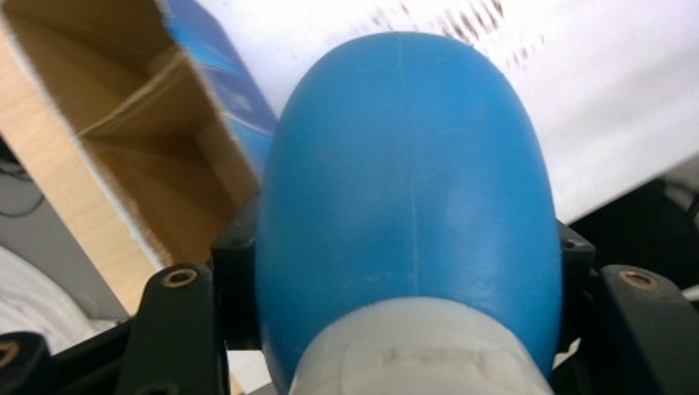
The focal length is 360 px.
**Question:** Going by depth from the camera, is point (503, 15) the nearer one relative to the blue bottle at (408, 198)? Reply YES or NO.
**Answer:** NO

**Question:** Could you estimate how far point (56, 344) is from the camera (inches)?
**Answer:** roughly 42.7 in

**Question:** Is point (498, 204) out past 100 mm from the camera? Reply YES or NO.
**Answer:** NO

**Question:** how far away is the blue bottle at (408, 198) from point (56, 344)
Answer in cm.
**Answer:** roughly 143.5 cm

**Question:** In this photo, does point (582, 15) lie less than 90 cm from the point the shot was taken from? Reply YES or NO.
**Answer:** YES

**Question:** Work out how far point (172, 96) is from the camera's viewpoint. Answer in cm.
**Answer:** roughly 27.0 cm

